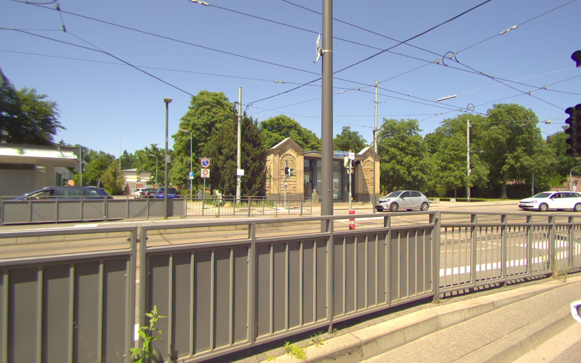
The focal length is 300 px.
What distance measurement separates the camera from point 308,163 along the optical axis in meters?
31.5

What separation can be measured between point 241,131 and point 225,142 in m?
1.58

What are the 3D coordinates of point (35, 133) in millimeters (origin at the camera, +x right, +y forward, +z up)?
(-21390, 25491, 3906)

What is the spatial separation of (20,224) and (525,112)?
184 feet

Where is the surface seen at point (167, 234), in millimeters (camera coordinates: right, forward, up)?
(-3843, 9470, -1586)

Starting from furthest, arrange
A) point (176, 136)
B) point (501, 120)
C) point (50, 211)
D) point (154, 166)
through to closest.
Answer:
1. point (154, 166)
2. point (501, 120)
3. point (176, 136)
4. point (50, 211)

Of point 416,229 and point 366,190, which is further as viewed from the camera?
point 366,190

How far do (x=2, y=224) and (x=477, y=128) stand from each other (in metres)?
54.3

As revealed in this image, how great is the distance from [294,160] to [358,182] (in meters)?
7.36

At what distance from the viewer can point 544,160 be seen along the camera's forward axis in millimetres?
42318

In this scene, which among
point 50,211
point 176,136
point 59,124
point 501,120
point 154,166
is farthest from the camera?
point 154,166

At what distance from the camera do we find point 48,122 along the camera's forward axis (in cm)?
2759

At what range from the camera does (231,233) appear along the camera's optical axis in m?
9.68

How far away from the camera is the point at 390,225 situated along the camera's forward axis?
11.7 metres

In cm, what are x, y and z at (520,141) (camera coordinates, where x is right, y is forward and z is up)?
(3527, 4605, 597)

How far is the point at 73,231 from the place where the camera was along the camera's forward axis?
851 cm

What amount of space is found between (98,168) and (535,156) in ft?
254

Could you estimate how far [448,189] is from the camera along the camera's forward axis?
192 ft

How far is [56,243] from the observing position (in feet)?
25.7

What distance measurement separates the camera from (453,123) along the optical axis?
1972 inches

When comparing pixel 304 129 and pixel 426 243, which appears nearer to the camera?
pixel 426 243

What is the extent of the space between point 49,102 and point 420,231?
31677mm

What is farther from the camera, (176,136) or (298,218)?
(176,136)
